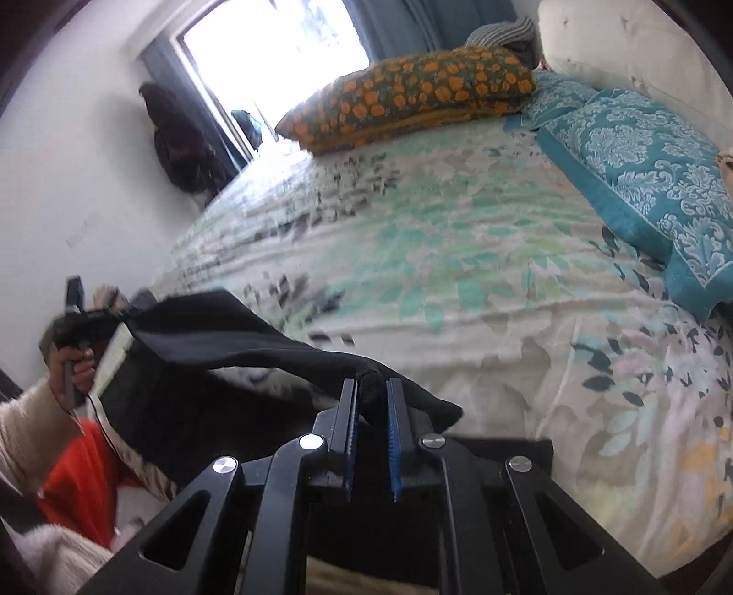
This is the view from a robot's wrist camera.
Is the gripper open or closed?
The gripper is closed on the black cloth.

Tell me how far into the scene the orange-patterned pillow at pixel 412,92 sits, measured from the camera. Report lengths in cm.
Depth: 70.8 cm.

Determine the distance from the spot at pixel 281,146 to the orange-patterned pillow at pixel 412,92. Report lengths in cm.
Just about 117.8 cm.

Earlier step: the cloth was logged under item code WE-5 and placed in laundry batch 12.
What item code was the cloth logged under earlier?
The cloth was logged under item code WE-5.

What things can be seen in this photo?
Bed, leaf-print bedspread, pillows, black cloth, gripper, person's hand, window, curtains

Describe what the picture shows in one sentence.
A gripper holds part of a black cloth at the edge of a bed with a leaf-print cover and several pillows, while a person's hand holds a dark device at the other end of the cloth.

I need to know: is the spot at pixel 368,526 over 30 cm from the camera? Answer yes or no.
no

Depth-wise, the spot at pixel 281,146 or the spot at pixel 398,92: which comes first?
The spot at pixel 398,92 is closer.

